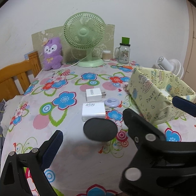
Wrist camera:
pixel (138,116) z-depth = 3.0 inches
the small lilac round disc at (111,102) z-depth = 10.5 inches
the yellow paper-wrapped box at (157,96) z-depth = 6.6 inches
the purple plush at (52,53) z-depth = 18.7 inches
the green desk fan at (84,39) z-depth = 15.1 inches
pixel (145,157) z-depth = 1.6 inches
